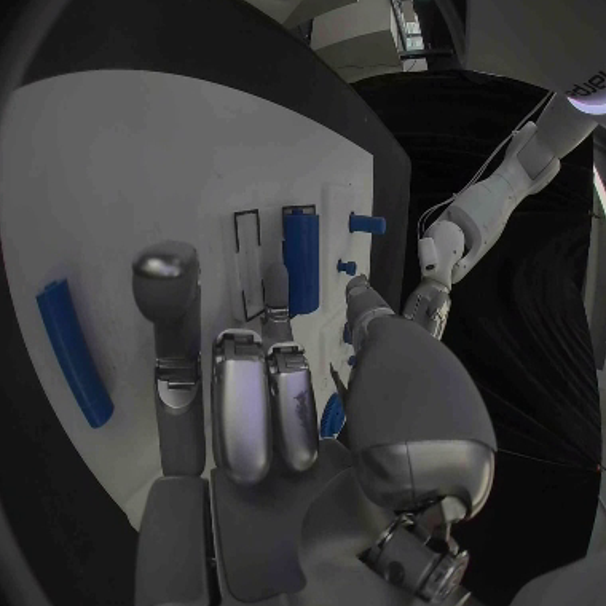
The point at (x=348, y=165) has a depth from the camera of 237mm.
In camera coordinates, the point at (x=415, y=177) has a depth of 1118mm.
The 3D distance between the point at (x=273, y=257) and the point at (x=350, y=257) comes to 147mm.
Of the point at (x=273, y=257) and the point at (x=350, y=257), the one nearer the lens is the point at (x=273, y=257).
